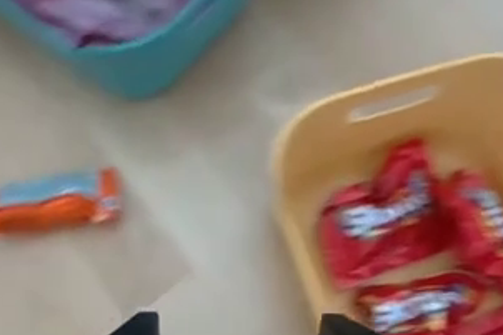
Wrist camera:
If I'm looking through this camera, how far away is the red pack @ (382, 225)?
28.8 centimeters
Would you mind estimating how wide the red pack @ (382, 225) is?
6.6 centimeters
